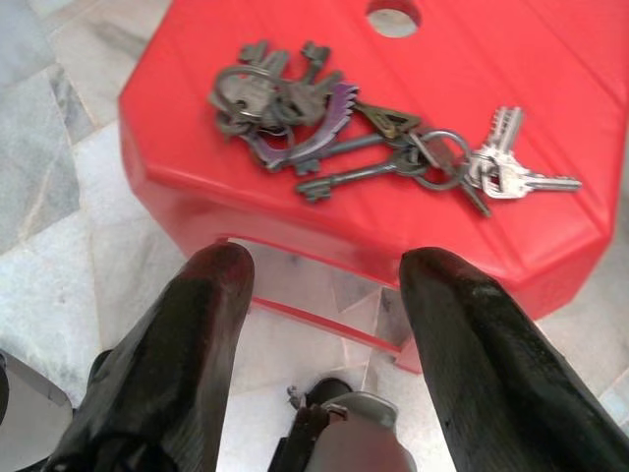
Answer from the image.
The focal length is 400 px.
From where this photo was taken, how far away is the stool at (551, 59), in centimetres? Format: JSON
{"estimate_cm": 19.8}
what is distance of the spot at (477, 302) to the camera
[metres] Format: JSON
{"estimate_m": 0.068}
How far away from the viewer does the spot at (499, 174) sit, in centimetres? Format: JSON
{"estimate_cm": 17.6}
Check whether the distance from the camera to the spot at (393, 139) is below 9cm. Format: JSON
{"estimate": false}
